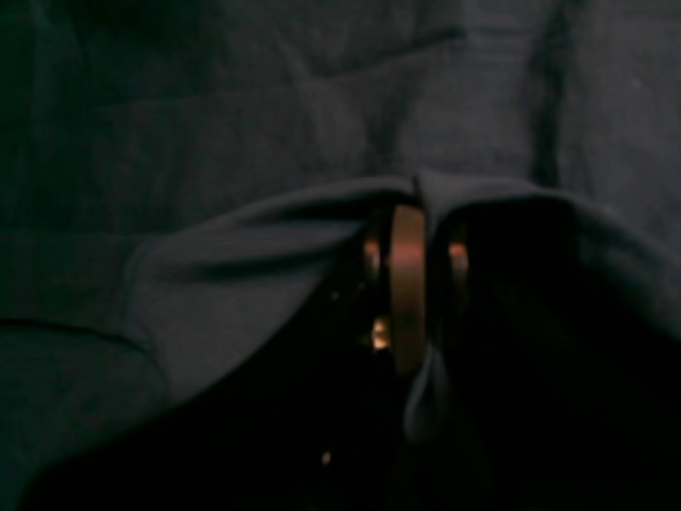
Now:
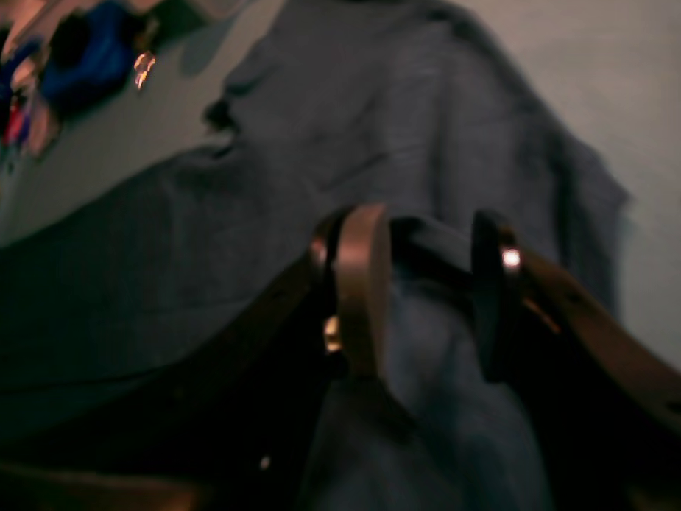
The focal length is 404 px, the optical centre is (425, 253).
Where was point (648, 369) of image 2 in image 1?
on the gripper
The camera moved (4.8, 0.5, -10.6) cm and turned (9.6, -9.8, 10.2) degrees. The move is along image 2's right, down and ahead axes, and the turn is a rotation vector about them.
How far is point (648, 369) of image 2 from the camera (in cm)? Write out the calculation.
In image 1: it moves with the camera, so can't triangulate
Depth by eye ≈ 6.1 cm
